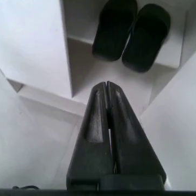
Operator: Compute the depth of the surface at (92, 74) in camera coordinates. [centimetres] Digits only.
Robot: 67.1
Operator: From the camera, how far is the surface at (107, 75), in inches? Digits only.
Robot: 26.3
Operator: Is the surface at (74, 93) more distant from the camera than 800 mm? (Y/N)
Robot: N.
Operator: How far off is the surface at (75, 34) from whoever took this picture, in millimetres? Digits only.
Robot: 446
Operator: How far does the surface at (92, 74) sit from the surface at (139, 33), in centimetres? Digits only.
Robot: 30.1
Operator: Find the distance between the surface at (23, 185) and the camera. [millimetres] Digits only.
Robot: 614
